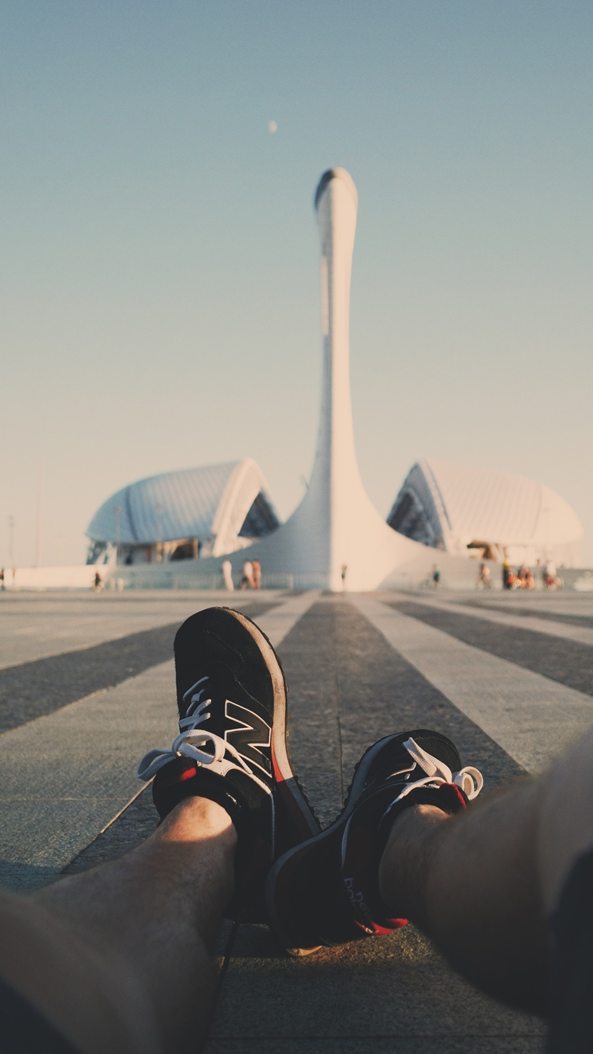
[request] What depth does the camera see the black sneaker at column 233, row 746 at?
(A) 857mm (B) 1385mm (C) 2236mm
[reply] (A) 857mm
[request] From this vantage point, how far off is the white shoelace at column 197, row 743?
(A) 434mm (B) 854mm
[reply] (B) 854mm
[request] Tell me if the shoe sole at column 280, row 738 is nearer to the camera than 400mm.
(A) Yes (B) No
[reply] (B) No
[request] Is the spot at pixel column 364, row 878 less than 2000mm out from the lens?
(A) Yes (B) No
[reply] (A) Yes
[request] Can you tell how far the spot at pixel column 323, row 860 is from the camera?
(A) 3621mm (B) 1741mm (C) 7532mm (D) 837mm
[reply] (D) 837mm
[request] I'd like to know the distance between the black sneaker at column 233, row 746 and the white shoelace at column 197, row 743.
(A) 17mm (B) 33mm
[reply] (B) 33mm
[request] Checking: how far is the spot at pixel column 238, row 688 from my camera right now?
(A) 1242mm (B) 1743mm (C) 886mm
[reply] (C) 886mm
